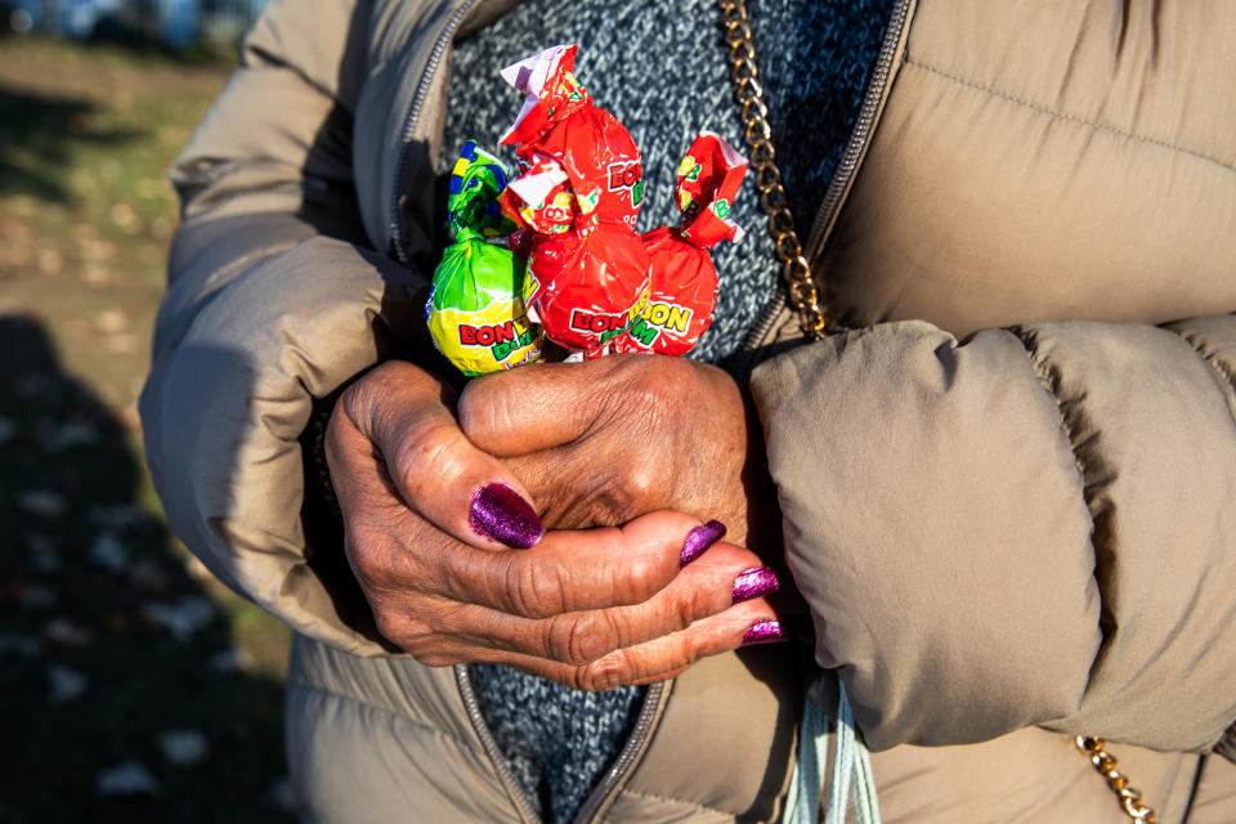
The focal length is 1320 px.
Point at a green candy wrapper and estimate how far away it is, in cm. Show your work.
Pixel: (479, 277)
Edges: (471, 140), (487, 372)
Size in the image = sqrt((487 - 471)^2 + (372 - 140)^2) = 233 px
Actual size ≈ 5.8 cm
Depth = focal length * actual size / size in the image = 1320 * 5.8 / 233 = 32.9 cm
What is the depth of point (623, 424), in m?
0.335
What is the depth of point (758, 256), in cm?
36.6
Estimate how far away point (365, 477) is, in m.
0.356
